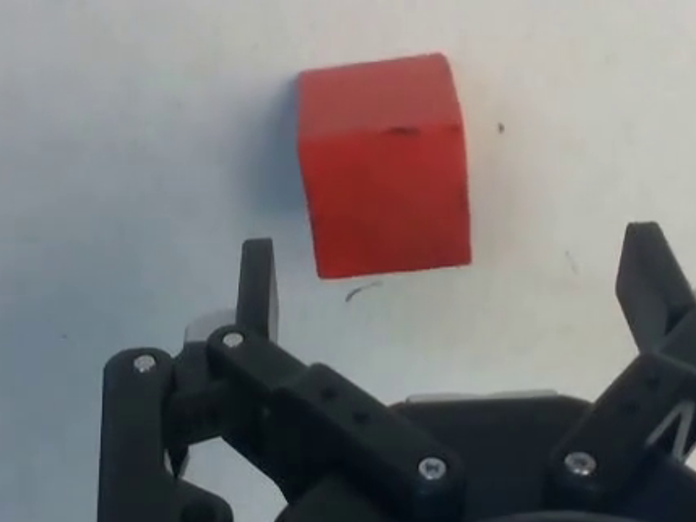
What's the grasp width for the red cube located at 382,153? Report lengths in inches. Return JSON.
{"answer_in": 1.9}
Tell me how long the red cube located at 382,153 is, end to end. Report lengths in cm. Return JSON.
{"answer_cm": 6.7}
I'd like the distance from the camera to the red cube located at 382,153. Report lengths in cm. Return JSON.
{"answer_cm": 28.5}
